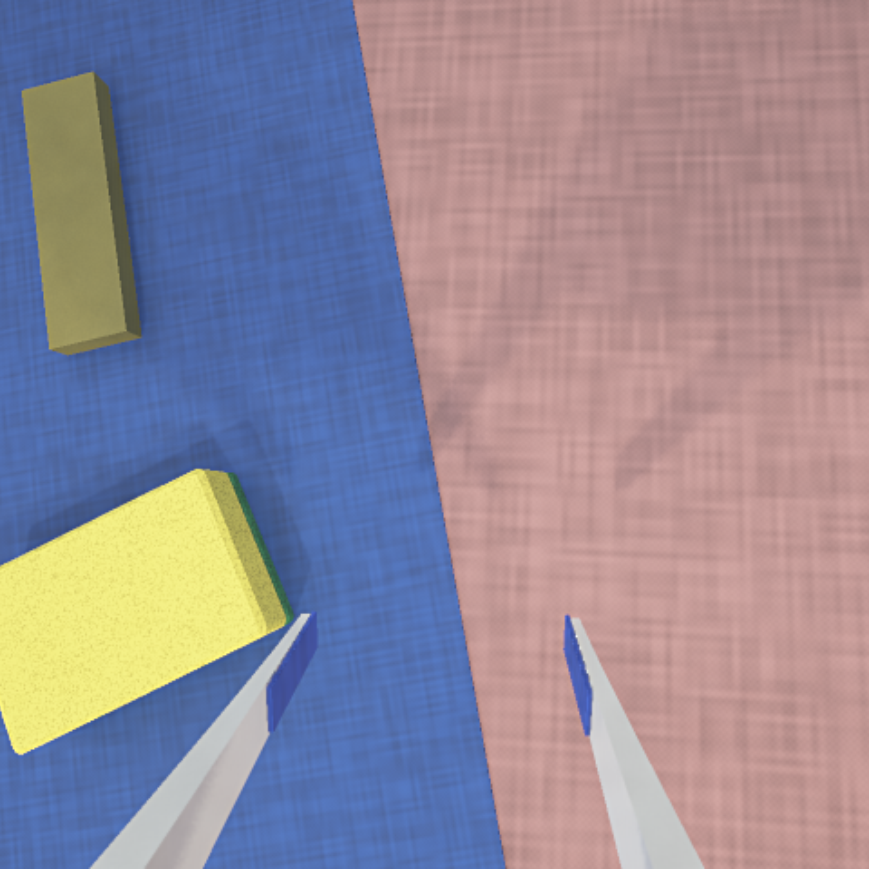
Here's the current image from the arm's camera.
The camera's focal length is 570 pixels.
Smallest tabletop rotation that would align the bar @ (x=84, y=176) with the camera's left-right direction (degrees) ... 79
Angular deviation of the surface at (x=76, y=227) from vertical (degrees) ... 90
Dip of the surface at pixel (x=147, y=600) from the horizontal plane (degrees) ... 0
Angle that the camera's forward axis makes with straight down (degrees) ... 12
